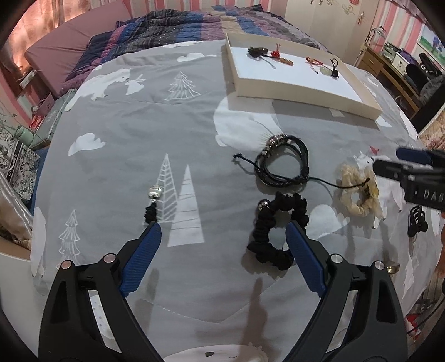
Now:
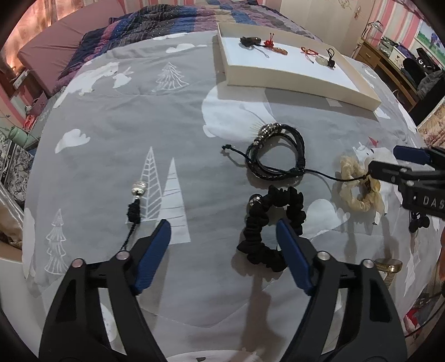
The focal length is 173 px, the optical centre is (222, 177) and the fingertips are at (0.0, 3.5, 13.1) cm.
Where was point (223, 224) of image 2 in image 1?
[233, 226]
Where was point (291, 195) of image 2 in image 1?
[296, 200]
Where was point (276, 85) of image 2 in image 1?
[283, 97]
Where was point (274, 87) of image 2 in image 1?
[281, 99]
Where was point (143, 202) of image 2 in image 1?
[159, 205]
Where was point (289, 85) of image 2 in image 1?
[295, 97]
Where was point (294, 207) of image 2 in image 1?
[298, 211]
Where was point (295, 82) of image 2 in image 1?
[301, 94]
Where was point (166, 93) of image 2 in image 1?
[178, 102]
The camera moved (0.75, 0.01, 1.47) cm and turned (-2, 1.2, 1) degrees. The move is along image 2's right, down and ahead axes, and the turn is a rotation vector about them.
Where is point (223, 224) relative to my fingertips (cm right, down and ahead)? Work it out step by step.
Match in image 1: (233, 226)
Lens distortion: small
Without the rotation = (233, 226) rotated by (2, -1.2, -1) degrees = (230, 219)
Disparity in x = 230 - 223 = 7 px, too small to triangulate
Depth by eye ≈ 14.4 cm
Right of the camera = (x - centre x) × depth / focal length = (223 - 222) × 14.4 / 173 = 0.1 cm
Down from the camera = (y - centre y) × depth / focal length = (224 - 177) × 14.4 / 173 = 3.9 cm
Offset = (right, down, depth) - fingertips = (0.1, 3.9, 14.4) - (0.0, 3.5, 13.1) = (0.1, 0.4, 1.3) cm
Between the fingers? maybe
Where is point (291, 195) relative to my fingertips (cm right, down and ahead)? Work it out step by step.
Match in image 1: (296, 200)
Lens distortion: small
Without the rotation = (296, 200) rotated by (2, -1.2, -1) degrees = (292, 192)
Disparity in y = 192 - 195 = -3 px, too small to triangulate
Depth by eye ≈ 13.9 cm
Right of the camera ≈ 6.0 cm
Down from the camera ≈ 1.5 cm
Offset = (right, down, depth) - fingertips = (6.0, 1.5, 13.9) - (0.0, 3.5, 13.1) = (6.0, -2.0, 0.8) cm
Between the fingers? no
